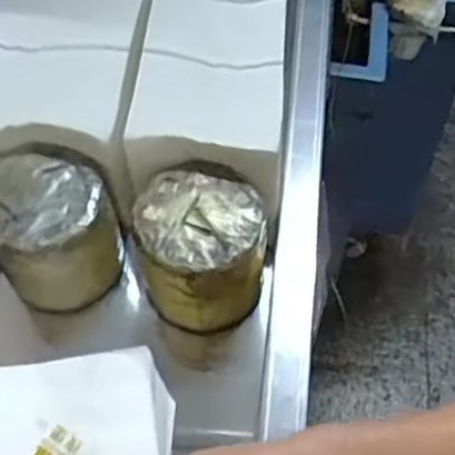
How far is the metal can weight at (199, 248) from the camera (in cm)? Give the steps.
Opposite edges: (200, 162), (199, 334)
Real size ≈ 13.2 cm
Apparent size = √((200 - 199)² + (334 - 162)²) = 172 px
Focal length ≈ 720 px
Distance = focal length × real size / apparent size = 720 × 13.2 / 172 = 55.3 cm
